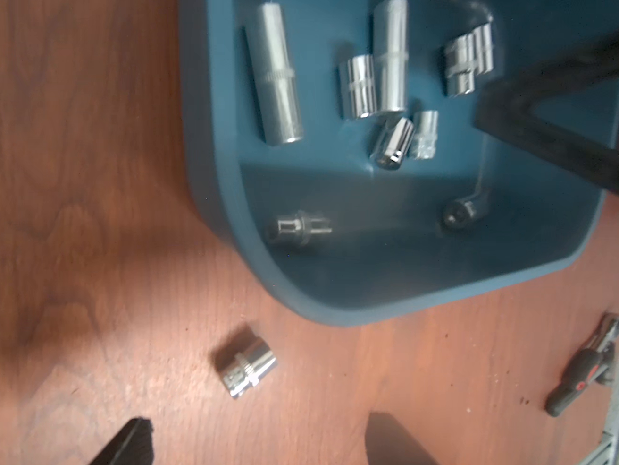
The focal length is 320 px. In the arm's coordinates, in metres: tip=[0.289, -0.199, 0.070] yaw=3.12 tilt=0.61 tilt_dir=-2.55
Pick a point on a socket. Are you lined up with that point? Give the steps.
Socket: at (247, 365)
Going straight down, the gripper lands at: (201, 345)
Offset right in the picture: about 0.016 m
Offset up in the picture: about -0.008 m
Picture right, in the arm's axes = (cos(yaw), sin(yaw)) = (cos(3.12), sin(3.12)) = (-1.000, 0.022)
Picture up, in the arm's axes = (-sin(yaw), cos(yaw)) = (-0.022, -1.000)
Move = offset right * picture right + offset up * picture up = 0.016 * (-1.000, 0.022) + (-0.008) * (-0.022, -1.000) = (-0.016, 0.008) m
New position = tip + move = (0.289, -0.199) + (-0.016, 0.008) = (0.273, -0.191) m
Length of the move = sqrt((-0.016)^2 + 0.008^2) = 0.018 m
Lined up (within 0.02 m)? 0.018 < 0.02, so yes
